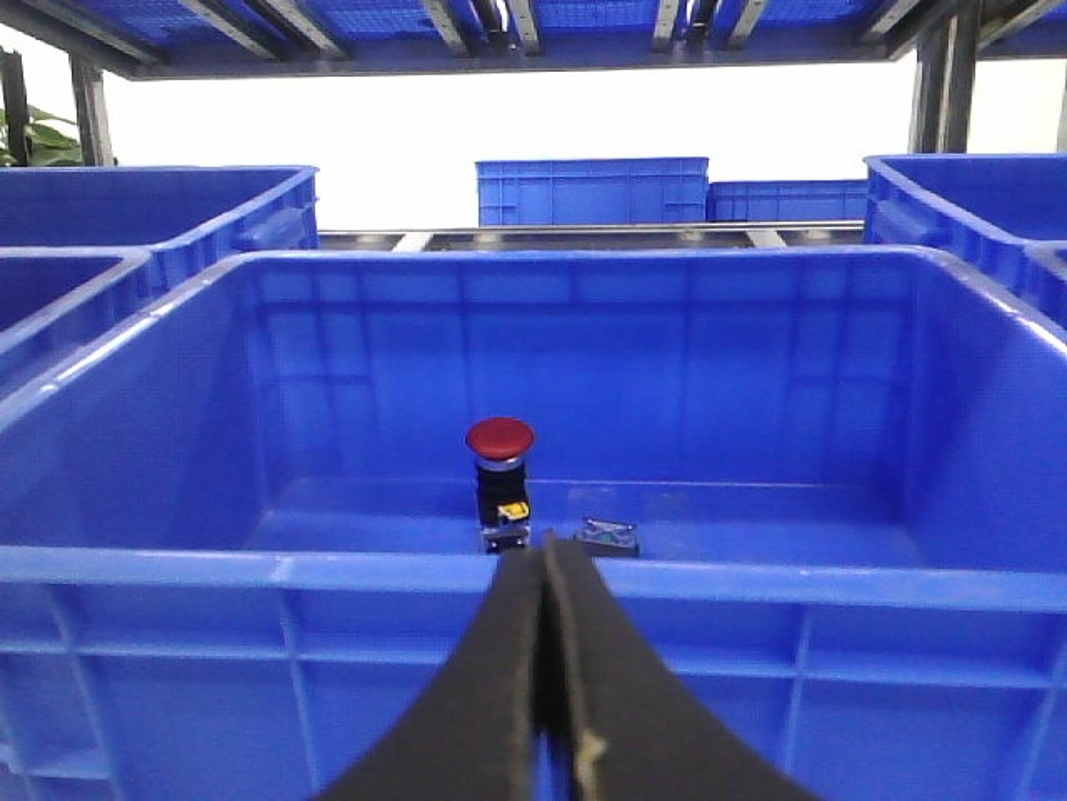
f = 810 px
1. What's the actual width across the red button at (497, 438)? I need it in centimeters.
3.7 cm
